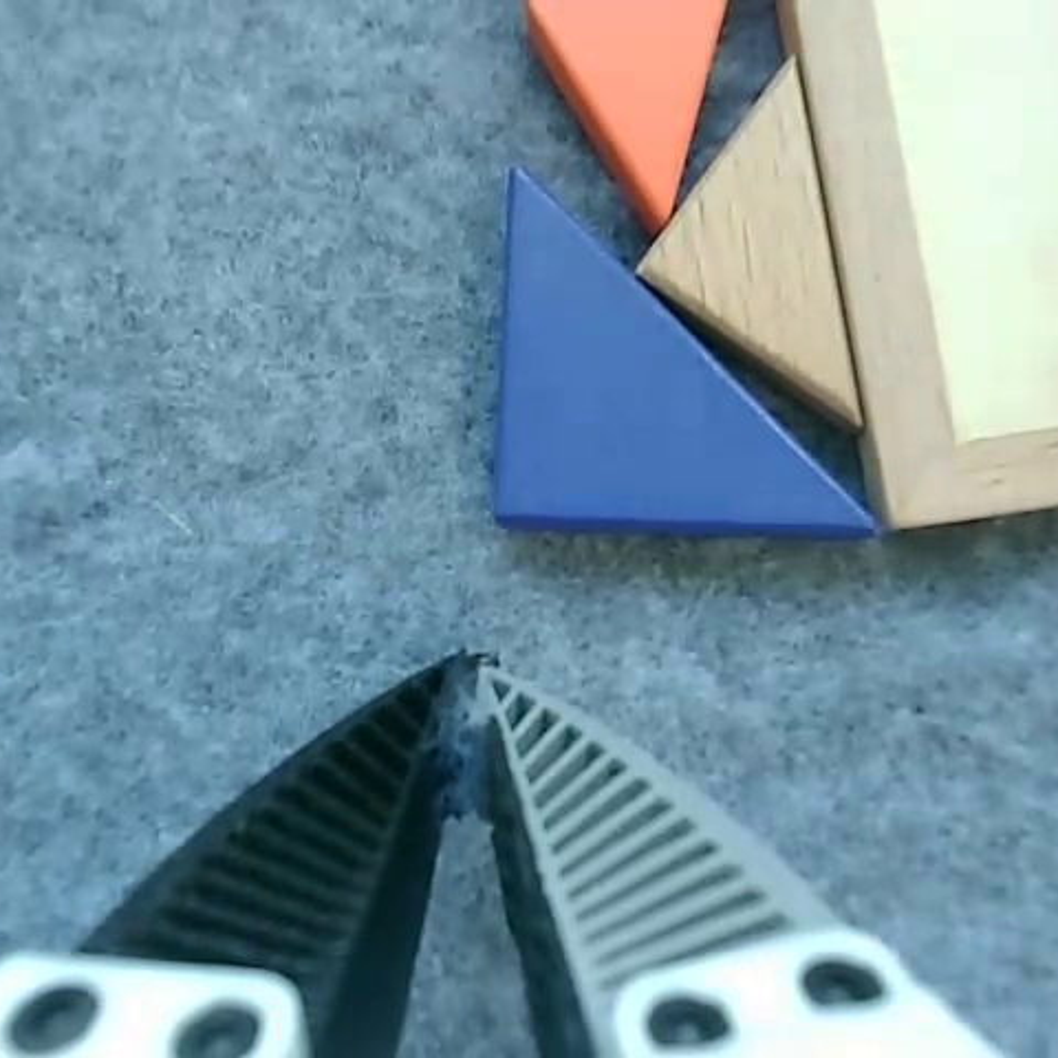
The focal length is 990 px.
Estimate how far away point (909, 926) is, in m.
0.124
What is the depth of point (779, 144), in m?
0.121
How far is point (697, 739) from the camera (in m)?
0.127
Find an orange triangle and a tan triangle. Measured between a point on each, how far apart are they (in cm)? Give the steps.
Orange triangle: pixel (629, 60), depth ~ 12.2 cm
Tan triangle: pixel (741, 258), depth ~ 12.0 cm
Gap in the image plane ~ 2.8 cm
Depth gap = 12.2 - 12.0 = 0.2 cm
Distance = sqrt(gap in the image plane**2 + depth gap**2) = sqrt(2.8**2 + 0.2**2) = 2.8 cm
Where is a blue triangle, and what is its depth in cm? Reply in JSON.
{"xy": [629, 435], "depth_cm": 12.0}
